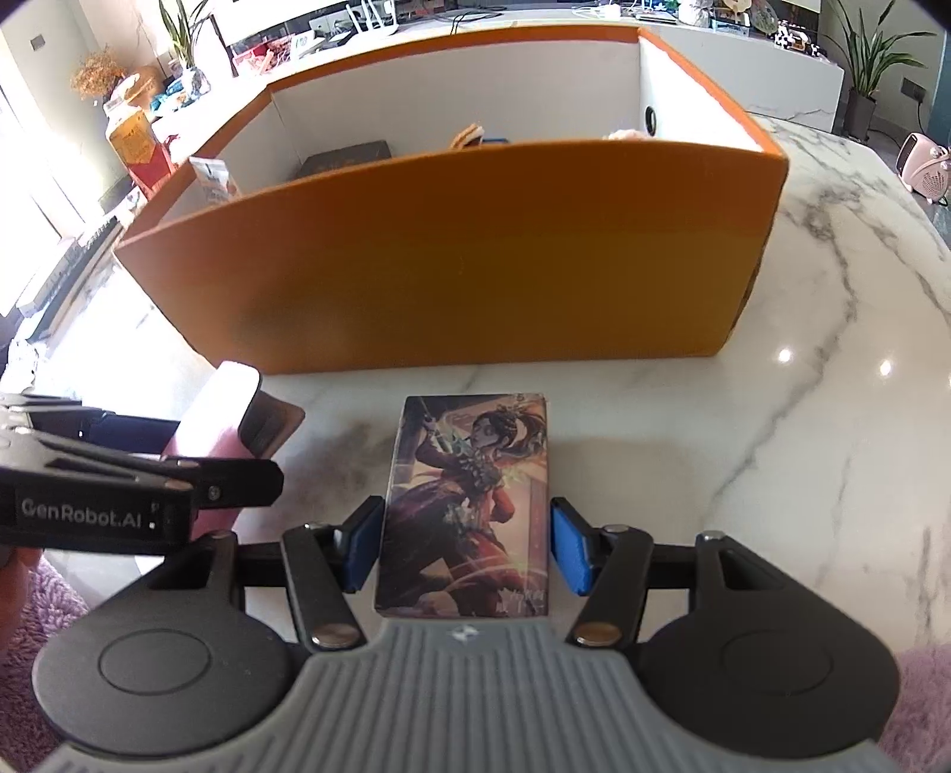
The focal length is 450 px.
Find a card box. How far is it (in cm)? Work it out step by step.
Location: (473, 506)
Opposite edges: (385, 505), (548, 507)
Apparent size = sqrt((548 - 385)^2 + (507 - 505)^2) = 163 px
Physical size: about 5.1 cm
Depth = focal length * physical size / apparent size = 450 * 5.1 / 163 = 14.1 cm
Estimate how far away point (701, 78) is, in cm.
15.3
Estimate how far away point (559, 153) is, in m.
0.12
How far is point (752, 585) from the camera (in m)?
0.07
